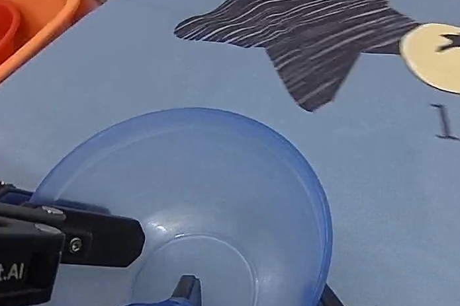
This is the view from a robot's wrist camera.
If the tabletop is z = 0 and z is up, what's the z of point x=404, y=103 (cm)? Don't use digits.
zero centimetres
